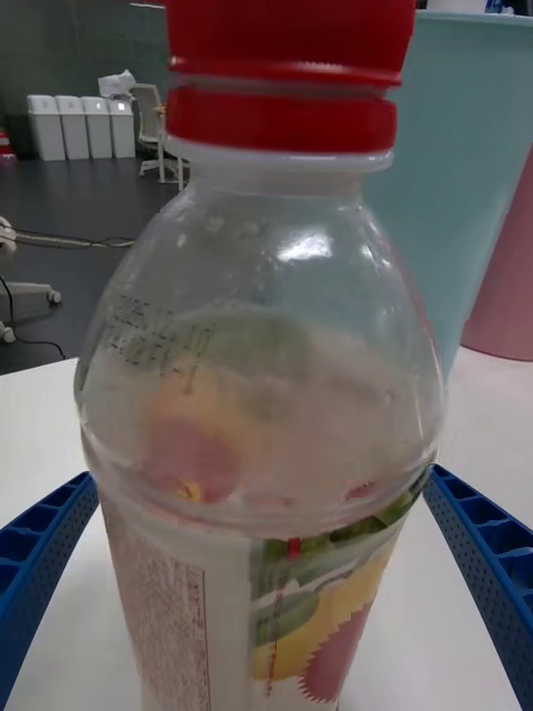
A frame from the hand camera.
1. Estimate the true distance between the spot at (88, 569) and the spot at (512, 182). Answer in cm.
30
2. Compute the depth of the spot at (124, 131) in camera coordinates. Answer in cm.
546
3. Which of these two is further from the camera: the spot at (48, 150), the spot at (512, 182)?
spot at (48, 150)
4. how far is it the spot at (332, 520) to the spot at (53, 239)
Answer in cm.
337
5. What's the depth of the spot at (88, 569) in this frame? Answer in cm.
20
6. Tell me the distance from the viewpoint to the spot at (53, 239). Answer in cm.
298
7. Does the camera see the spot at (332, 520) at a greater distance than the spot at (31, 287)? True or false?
false
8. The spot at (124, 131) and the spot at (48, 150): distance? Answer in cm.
96
